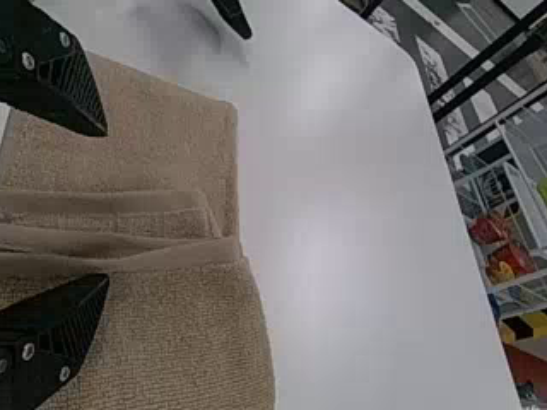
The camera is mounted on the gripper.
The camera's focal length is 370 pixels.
| the surface at 499,202 distance from viewpoint | 2.03 metres |
| which farther the surface at 447,29 vs the surface at 382,323 | the surface at 447,29 |
| the surface at 371,19 depth | 3.63 metres |
| distance from the surface at 382,323 to the surface at 447,29 | 5.99 metres |
